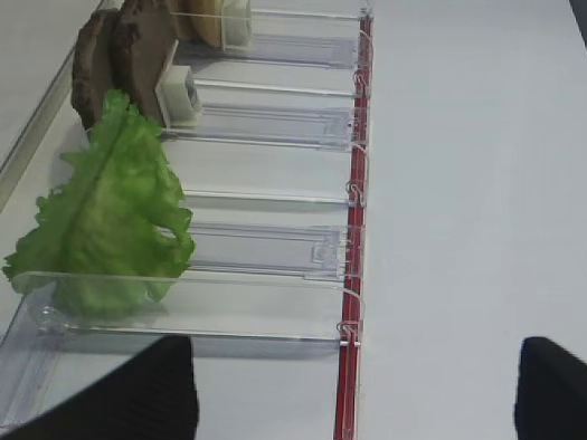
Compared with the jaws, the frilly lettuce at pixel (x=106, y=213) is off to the left.
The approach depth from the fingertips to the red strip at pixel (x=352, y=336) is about 171 millimetres.
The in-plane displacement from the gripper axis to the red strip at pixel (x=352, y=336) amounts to 3 millimetres left and 95 millimetres down.
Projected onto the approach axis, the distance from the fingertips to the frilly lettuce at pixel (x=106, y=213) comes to 169 millimetres.
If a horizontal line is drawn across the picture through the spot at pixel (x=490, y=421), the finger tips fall above it.
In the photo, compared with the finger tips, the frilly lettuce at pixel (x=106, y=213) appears higher.
